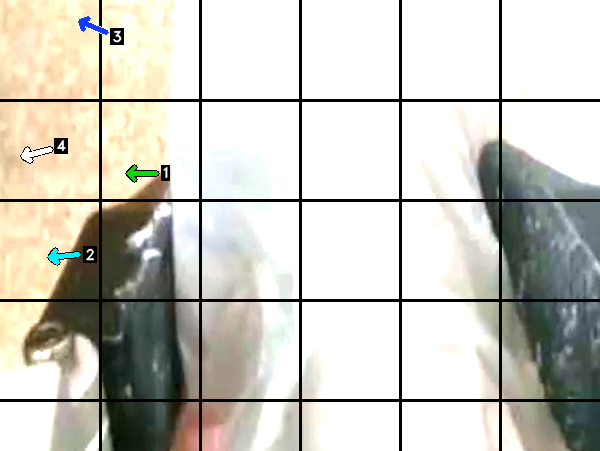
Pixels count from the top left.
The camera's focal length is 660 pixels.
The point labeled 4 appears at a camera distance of 36.9 centimetres.
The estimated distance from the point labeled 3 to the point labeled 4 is 7.2 centimetres.
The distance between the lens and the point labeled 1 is 37.4 centimetres.
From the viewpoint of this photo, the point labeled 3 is 39.4 centimetres away.
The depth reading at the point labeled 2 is 35.7 centimetres.
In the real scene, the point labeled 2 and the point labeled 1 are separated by 5.4 centimetres, point to point.
